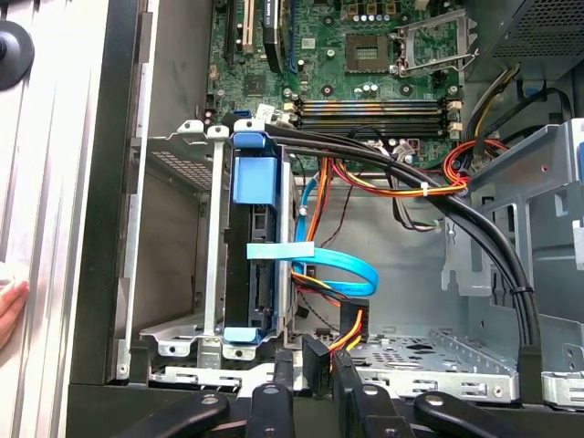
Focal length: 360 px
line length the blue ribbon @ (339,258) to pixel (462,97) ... 25.6 centimeters
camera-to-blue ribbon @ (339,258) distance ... 18.2 centimeters
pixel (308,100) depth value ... 34.4 centimeters
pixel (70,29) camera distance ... 40.5 centimeters
